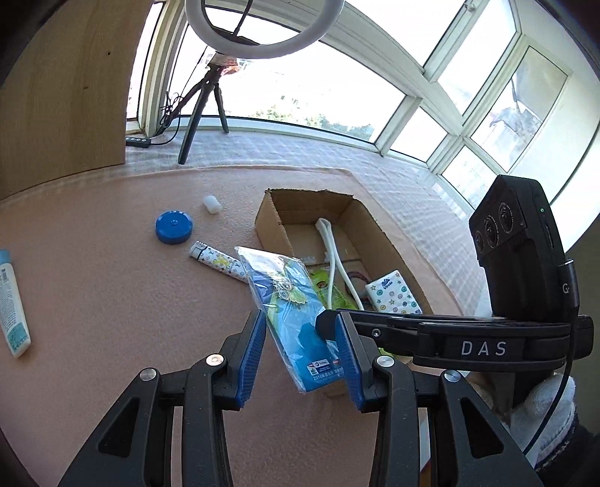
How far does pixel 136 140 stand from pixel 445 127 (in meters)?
1.503

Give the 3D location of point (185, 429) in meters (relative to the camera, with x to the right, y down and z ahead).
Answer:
(-0.032, 0.048, 0.044)

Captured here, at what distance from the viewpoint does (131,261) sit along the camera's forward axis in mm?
216

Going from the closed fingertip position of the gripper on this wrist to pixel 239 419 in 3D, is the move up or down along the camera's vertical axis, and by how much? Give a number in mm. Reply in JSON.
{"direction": "down", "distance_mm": 117}

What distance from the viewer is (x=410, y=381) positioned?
0.211 feet

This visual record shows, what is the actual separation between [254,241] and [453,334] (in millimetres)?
276

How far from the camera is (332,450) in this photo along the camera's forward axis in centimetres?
17.4

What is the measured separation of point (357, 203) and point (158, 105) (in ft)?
1.466

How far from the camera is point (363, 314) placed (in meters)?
0.127

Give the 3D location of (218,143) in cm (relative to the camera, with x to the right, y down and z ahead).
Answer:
(-18.5, -25.2, 45.2)

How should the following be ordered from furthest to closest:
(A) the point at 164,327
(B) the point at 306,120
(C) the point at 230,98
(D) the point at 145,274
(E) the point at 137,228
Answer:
1. (B) the point at 306,120
2. (C) the point at 230,98
3. (E) the point at 137,228
4. (D) the point at 145,274
5. (A) the point at 164,327

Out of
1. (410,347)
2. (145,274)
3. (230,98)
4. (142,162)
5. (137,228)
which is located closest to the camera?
(410,347)

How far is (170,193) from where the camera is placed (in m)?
0.303

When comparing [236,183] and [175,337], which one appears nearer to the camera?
[175,337]

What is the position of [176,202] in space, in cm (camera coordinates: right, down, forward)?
(-18.3, -7.8, 29.8)

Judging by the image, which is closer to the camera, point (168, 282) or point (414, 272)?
point (168, 282)

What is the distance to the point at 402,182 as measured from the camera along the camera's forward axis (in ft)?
2.616

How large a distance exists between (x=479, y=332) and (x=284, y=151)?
1.879 feet

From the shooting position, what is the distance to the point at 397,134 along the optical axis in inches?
33.55

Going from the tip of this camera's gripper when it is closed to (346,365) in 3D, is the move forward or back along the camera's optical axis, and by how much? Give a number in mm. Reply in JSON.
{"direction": "back", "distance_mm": 40}

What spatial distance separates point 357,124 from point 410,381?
0.924 metres

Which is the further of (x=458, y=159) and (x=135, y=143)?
(x=458, y=159)

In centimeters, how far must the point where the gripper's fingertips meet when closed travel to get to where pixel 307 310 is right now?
1.5

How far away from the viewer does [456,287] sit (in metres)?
0.489

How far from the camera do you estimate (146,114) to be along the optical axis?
1.115ft

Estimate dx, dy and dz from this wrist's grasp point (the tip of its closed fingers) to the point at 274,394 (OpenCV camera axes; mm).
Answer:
(-26, 103, 67)

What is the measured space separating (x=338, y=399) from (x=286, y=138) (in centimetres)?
63.8
